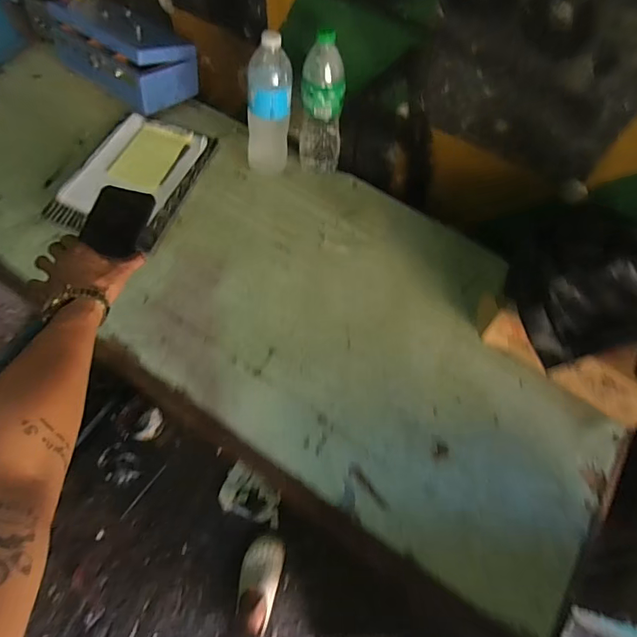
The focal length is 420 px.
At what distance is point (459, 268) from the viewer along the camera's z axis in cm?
79.5

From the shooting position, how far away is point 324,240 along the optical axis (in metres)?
0.813

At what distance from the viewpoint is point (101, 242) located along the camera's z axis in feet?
1.934

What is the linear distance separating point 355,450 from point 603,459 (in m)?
0.409

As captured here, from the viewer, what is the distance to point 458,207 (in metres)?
0.827

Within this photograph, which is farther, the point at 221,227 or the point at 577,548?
the point at 221,227

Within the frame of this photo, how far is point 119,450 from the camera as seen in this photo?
1308 millimetres

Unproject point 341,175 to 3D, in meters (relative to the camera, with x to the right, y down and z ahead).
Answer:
(0.048, -0.299, 0.885)

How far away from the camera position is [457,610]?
599 millimetres

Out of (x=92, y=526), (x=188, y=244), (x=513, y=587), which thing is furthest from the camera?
(x=92, y=526)

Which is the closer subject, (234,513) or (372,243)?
(372,243)

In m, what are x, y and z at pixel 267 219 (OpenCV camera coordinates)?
(-0.099, -0.193, 0.825)

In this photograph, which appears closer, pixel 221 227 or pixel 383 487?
pixel 383 487

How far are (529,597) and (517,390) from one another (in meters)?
0.299

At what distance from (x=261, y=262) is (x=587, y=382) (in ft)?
1.894

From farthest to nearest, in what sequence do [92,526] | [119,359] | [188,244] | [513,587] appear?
[92,526]
[188,244]
[119,359]
[513,587]

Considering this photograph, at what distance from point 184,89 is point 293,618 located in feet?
4.579

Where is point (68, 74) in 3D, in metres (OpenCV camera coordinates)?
(-0.567, -0.554, 0.960)

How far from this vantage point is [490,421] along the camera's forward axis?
696 millimetres

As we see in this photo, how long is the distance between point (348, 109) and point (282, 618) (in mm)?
1307

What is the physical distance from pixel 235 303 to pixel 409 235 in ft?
1.193

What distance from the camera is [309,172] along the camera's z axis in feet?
2.923

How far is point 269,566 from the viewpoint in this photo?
1196mm
